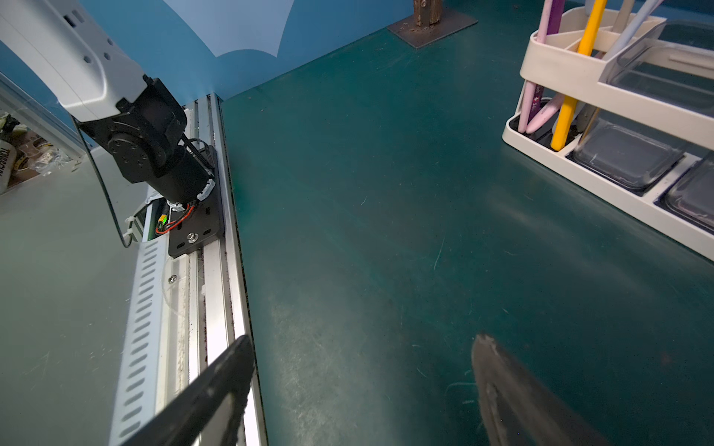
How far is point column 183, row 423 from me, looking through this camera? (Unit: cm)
Estimated at 6 centimetres.
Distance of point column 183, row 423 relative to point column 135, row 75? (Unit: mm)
Roughly 329 millimetres.
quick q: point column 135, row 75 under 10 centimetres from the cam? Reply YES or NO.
NO.
